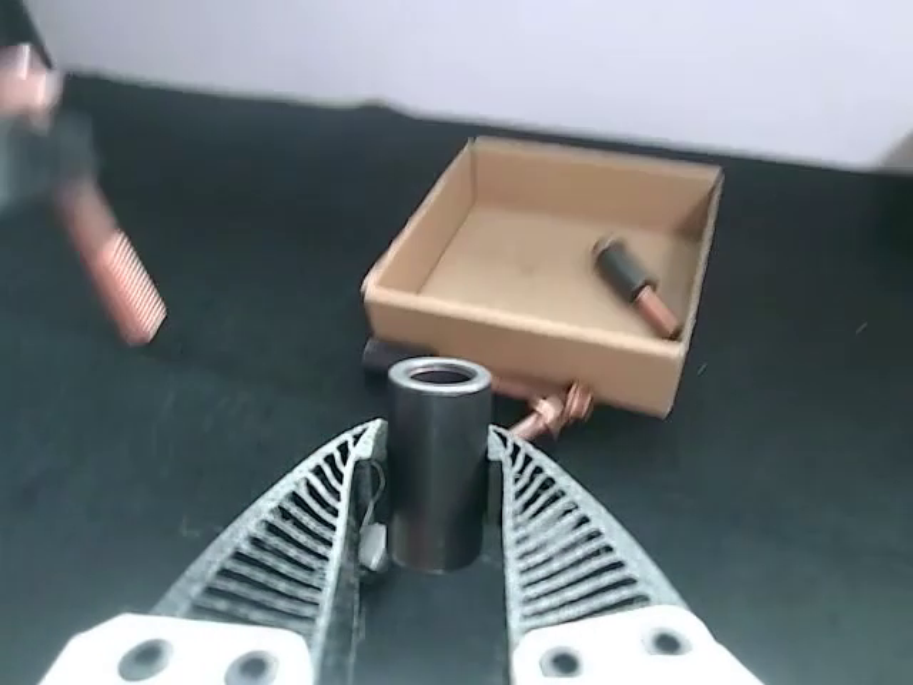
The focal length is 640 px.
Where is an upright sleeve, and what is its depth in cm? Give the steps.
Pixel: (438, 485)
Edge pixels: (439, 358), (441, 571)
Size in the image = √((441 − 439)² + (571 − 358)²) = 213 px
Actual size ≈ 4.1 cm
Depth = focal length × actual size ÷ size in the image = 640 × 4.1 ÷ 213 = 12.3 cm
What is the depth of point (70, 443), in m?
0.31
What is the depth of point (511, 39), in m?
0.48
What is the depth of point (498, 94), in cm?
51.3
